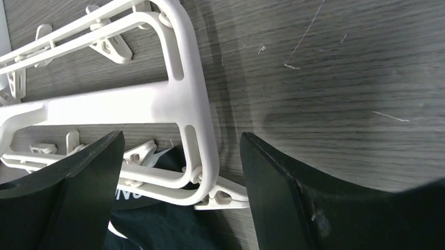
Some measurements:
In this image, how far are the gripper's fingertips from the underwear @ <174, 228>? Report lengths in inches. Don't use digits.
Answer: Four inches
